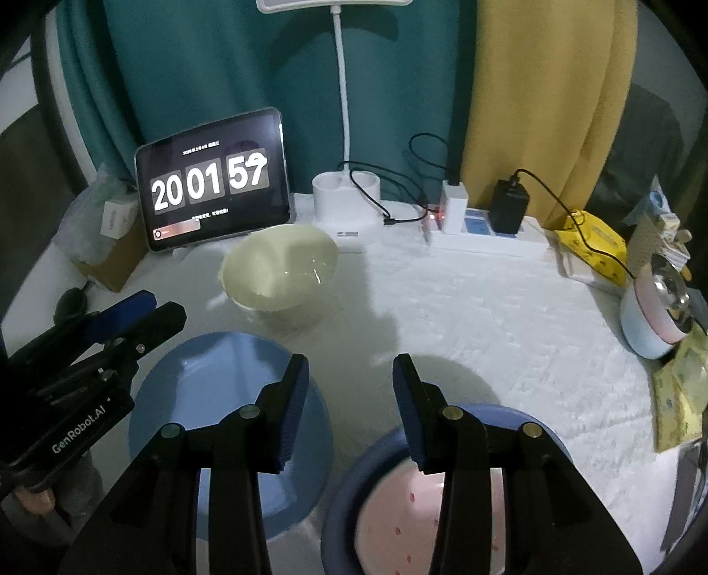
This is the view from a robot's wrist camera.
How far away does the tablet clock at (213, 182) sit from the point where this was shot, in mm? Looks like 333 mm.
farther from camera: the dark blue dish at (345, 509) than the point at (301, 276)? No
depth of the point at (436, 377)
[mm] 241 mm from the camera.
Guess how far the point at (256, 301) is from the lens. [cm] Approximately 29.3 cm.
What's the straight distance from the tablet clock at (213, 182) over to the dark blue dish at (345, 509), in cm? About 40.3 cm.
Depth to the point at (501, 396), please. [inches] Its depth is about 8.6 in.
